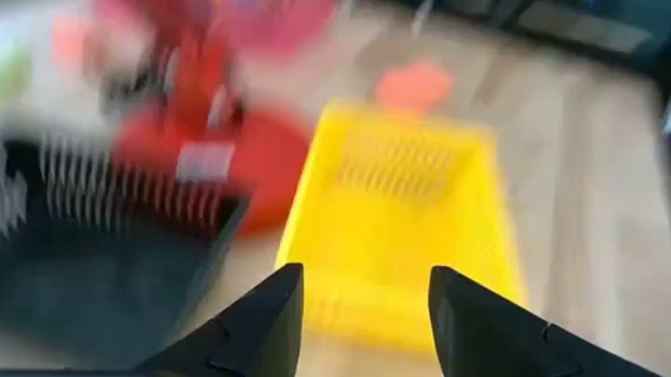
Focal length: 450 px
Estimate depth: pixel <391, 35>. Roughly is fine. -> Looks like 57 cm.
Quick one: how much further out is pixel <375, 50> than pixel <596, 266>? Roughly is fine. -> My estimate is 21 cm.
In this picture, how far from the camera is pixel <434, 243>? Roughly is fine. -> 31 cm or so.
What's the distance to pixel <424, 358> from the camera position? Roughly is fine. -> Approximately 25 cm.
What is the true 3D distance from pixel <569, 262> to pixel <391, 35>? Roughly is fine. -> Roughly 37 cm.
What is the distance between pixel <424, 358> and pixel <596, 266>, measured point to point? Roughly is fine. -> Looks like 16 cm.
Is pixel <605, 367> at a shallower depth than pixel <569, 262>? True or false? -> True.
